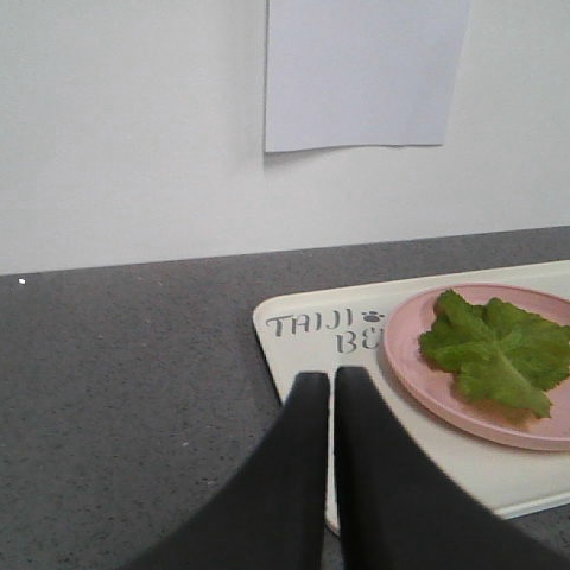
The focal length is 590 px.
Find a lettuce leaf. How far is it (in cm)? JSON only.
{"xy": [508, 355], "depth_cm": 44.0}
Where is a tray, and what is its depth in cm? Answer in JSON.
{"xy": [329, 329], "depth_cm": 50.9}
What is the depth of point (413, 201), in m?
0.68
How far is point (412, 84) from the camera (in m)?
0.61
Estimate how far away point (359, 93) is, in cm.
59.4
